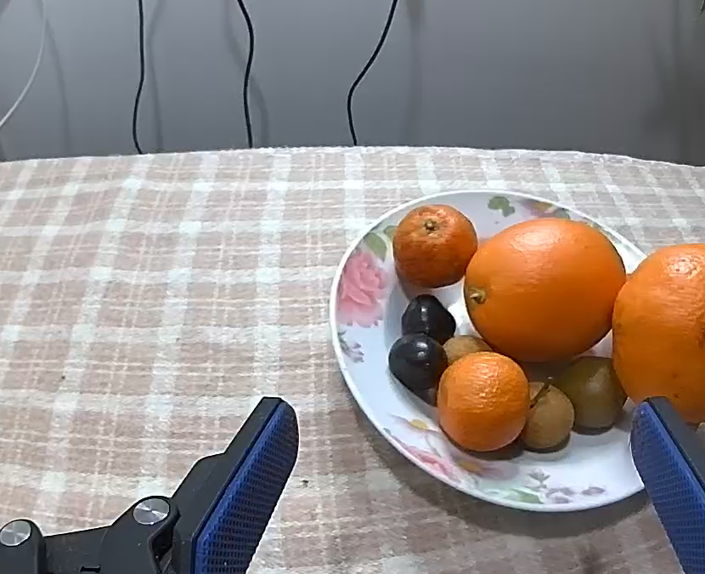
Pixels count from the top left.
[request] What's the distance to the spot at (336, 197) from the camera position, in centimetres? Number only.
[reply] 32
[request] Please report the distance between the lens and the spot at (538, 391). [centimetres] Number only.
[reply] 20
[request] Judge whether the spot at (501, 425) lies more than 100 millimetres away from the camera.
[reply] Yep.
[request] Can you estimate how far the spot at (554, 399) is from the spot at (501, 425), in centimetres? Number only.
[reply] 3
